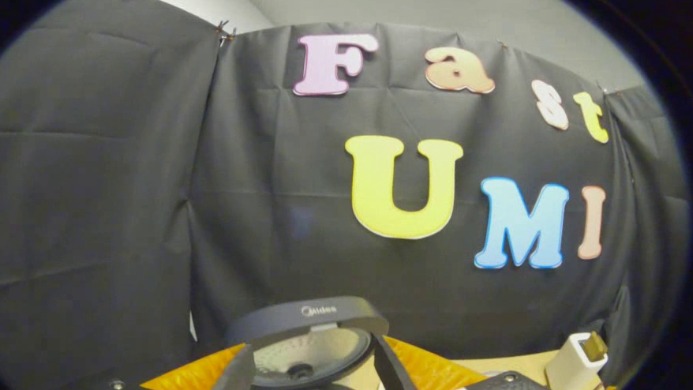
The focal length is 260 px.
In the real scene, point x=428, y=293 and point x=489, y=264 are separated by 23 centimetres, point to point.
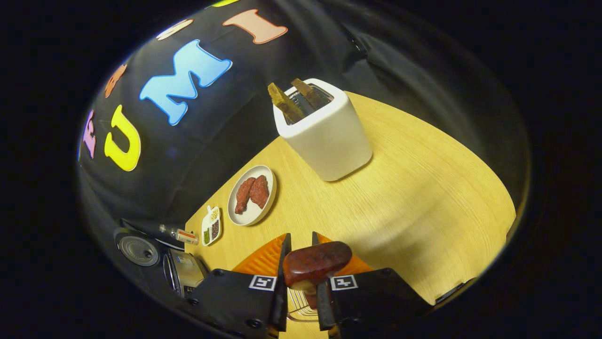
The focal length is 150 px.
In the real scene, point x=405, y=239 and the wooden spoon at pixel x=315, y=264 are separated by 19 centimetres, point to point.
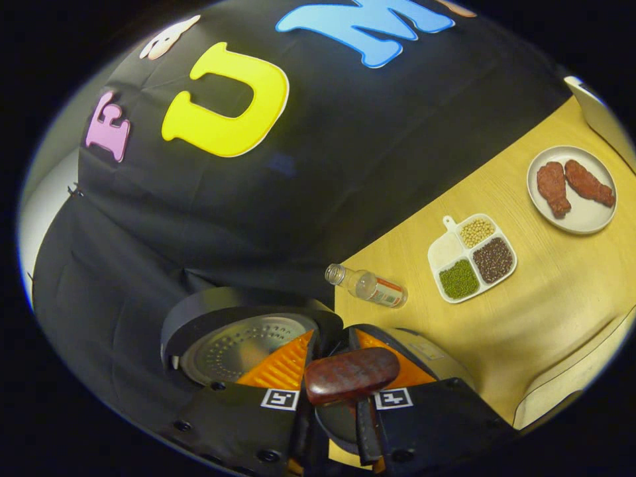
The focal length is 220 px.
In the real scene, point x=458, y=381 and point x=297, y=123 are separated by 50 centimetres, point to point.
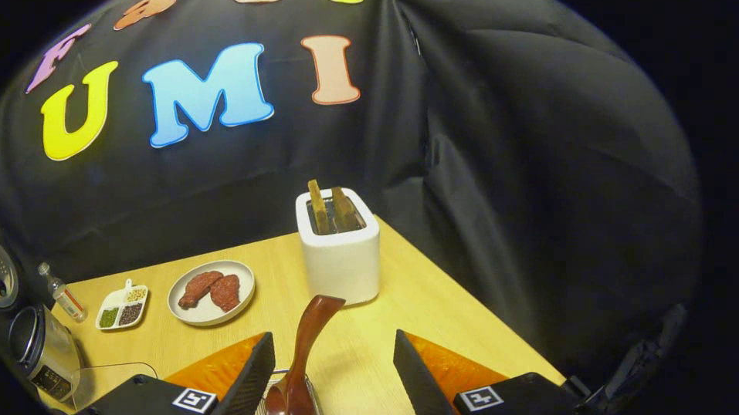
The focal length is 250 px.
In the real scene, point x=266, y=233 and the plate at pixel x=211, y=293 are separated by 33 centimetres, point to point.
